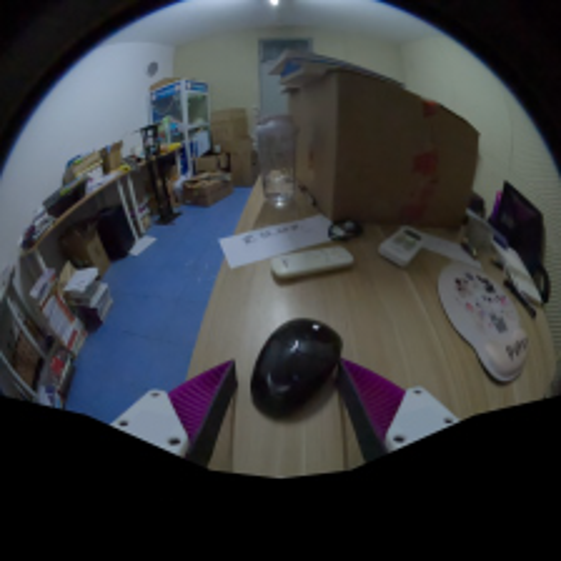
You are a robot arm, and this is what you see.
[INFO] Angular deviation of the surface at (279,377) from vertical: 60 degrees
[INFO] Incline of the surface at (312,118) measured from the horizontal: 89 degrees
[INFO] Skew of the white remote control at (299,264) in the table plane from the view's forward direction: 77 degrees
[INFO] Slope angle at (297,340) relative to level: 7 degrees
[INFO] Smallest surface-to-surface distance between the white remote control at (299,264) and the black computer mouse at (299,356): 11.4 centimetres
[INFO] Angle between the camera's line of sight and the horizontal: 42 degrees
